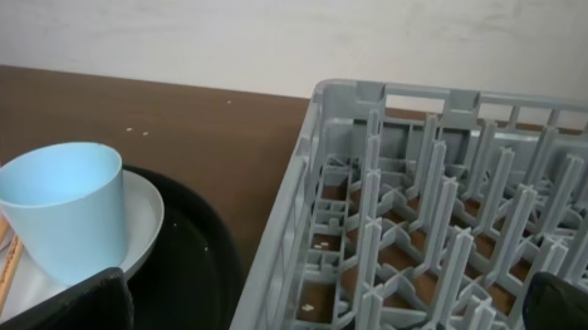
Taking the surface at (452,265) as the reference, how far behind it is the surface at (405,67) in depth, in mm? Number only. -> 339
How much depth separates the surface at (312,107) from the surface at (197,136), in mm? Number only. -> 171
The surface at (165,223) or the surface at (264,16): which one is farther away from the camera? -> surface at (264,16)
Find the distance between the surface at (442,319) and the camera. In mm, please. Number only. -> 267
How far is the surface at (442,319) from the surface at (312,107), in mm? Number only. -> 197
